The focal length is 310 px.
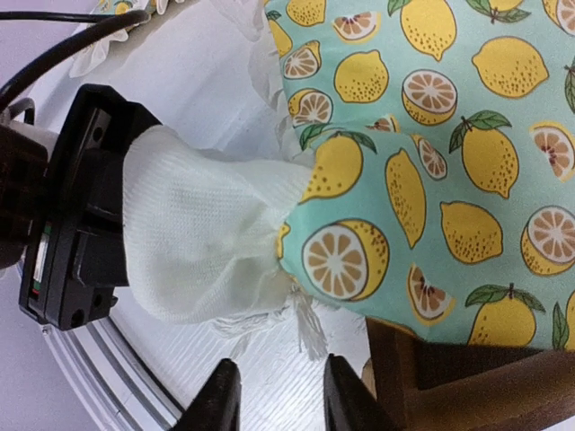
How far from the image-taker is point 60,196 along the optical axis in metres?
0.10

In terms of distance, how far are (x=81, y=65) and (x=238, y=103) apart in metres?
0.26

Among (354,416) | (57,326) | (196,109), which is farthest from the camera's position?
(196,109)

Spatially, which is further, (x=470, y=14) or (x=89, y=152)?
(x=89, y=152)

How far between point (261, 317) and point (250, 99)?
0.566 feet

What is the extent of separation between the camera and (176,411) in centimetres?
19.7

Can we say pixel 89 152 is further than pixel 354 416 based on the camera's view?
Yes

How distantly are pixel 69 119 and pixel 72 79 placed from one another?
1.312 feet

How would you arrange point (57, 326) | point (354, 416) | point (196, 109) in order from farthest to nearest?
1. point (196, 109)
2. point (57, 326)
3. point (354, 416)

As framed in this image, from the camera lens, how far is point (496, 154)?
0.255 feet

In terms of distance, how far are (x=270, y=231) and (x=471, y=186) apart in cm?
6.3

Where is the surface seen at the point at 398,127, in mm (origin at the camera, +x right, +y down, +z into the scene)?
(40, -30, 98)

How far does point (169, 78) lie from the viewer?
0.937ft

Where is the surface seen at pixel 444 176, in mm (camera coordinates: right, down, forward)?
(51, -12, 87)

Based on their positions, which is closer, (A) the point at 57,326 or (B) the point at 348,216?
(B) the point at 348,216

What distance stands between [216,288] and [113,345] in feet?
0.71

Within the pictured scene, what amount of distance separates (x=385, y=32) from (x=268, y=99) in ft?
0.53

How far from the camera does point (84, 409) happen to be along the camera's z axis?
218 mm

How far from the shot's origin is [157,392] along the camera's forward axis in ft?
0.67

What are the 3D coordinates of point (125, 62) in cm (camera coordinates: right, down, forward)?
(-19.8, -19.5, 32.4)

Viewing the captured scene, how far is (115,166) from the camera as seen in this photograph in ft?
0.32

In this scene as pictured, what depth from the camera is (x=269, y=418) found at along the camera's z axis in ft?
0.60

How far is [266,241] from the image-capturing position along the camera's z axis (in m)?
0.08
